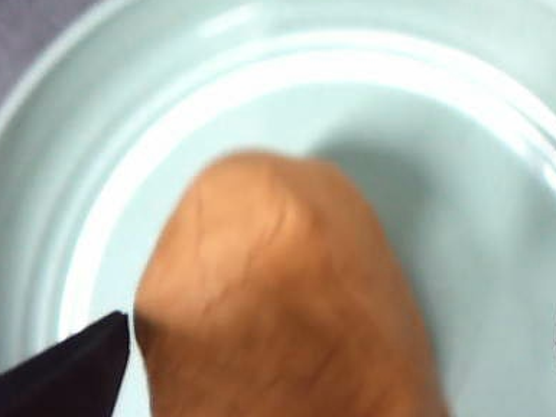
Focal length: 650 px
[INFO] more distant: pixel [329, 12] or pixel [75, 347]: Pixel [329, 12]
[INFO] more distant: pixel [234, 20] or pixel [103, 397]: Pixel [234, 20]
[INFO] more distant: pixel [80, 341] or pixel [522, 315]: Pixel [522, 315]
[INFO] 3D distance between pixel [189, 261] and pixel [75, 347]: 2.7 centimetres
[INFO] camera range to pixel [189, 261]: 13.1 centimetres
[INFO] pixel [80, 341] to pixel [103, 397] dist: 1.0 centimetres
